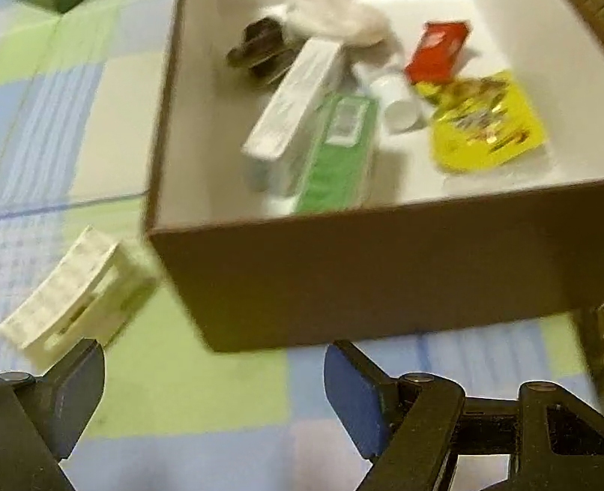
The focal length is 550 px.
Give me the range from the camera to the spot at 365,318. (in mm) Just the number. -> 285
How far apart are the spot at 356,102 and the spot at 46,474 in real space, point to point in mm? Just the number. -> 303
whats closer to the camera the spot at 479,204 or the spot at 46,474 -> spot at 46,474
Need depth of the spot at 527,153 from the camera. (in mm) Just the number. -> 365
